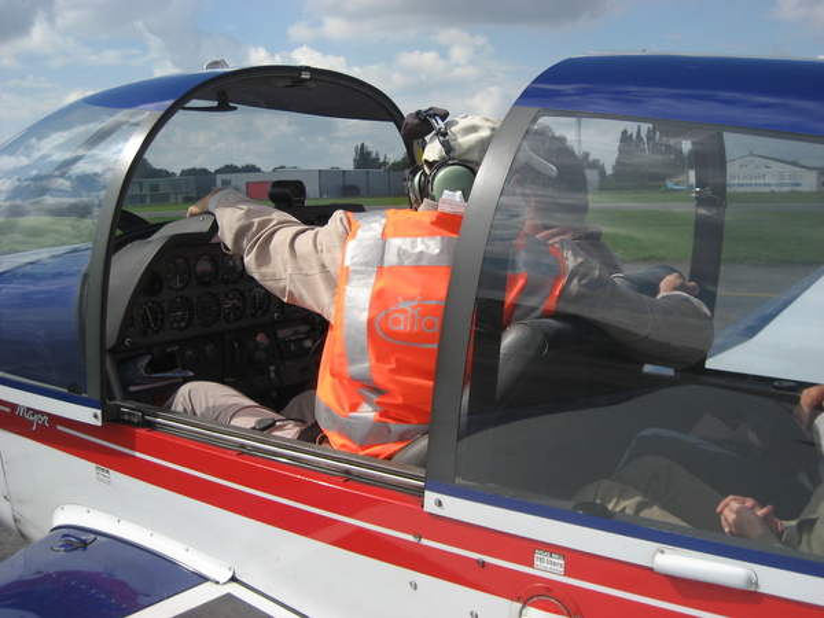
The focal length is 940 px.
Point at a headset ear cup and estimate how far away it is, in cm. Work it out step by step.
Pixel: (451, 179)
Edge pixels: (427, 184), (474, 173)
Span in the image = sqrt((474 - 427)^2 + (184 - 173)^2) = 48 px
Physical span ≈ 10.8 cm
Depth = focal length * physical span / span in the image = 940 * 10.8 / 48 = 211.5 cm
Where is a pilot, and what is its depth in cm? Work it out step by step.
Pixel: (393, 294)
Edge pixels: (170, 401), (681, 278)
Span in the image = sqrt((681 - 170)^2 + (401 - 278)^2) = 526 px
Physical span ≈ 115.1 cm
Depth = focal length * physical span / span in the image = 940 * 115.1 / 526 = 205.7 cm
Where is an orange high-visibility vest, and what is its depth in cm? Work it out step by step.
Pixel: (385, 331)
Edge pixels: (360, 452), (409, 210)
Span in the image = sqrt((409 - 360)^2 + (452 - 210)^2) = 247 px
Physical span ≈ 53.2 cm
Depth = focal length * physical span / span in the image = 940 * 53.2 / 247 = 202.5 cm
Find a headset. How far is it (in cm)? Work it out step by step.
Pixel: (441, 169)
Edge pixels: (436, 201), (437, 113)
Span in the image = sqrt((437 - 436)^2 + (201 - 113)^2) = 88 px
Physical span ≈ 19.9 cm
Depth = focal length * physical span / span in the image = 940 * 19.9 / 88 = 212.6 cm
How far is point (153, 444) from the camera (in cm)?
223.1
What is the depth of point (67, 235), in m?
2.42
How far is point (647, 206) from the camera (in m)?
1.80
